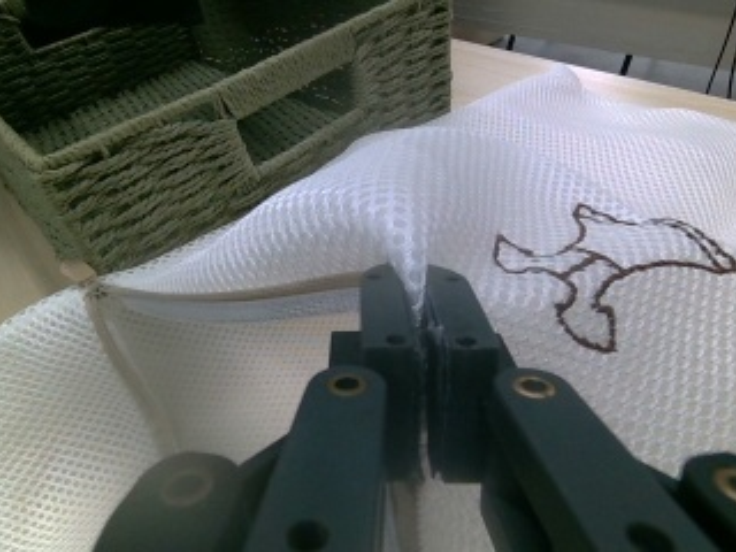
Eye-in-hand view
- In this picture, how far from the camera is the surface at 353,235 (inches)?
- Approx. 5.6 in
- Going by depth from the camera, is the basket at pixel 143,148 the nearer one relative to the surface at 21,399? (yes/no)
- No
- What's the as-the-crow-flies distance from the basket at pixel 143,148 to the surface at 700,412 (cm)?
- Approx. 23.0 cm
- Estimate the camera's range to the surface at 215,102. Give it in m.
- Approx. 0.236 m
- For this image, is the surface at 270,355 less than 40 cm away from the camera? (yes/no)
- Yes
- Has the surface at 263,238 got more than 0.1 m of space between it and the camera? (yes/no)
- Yes
